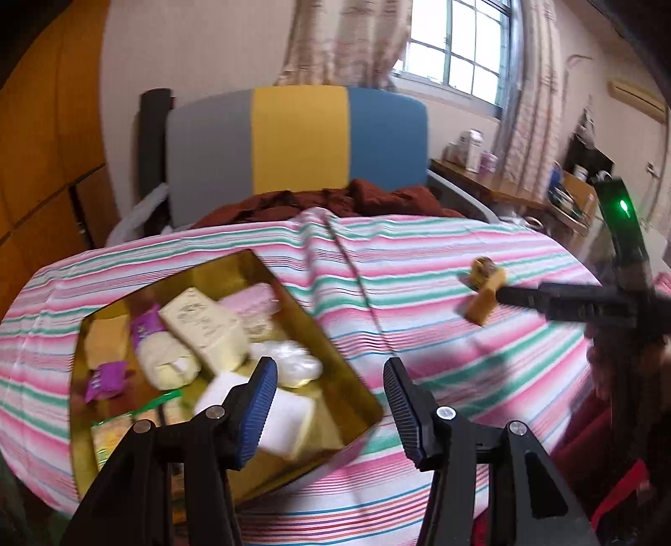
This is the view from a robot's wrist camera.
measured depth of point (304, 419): 7.5 in
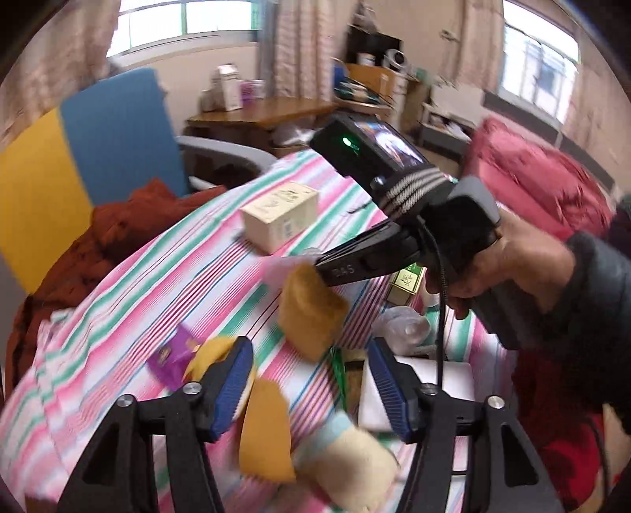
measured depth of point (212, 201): 14.3 in
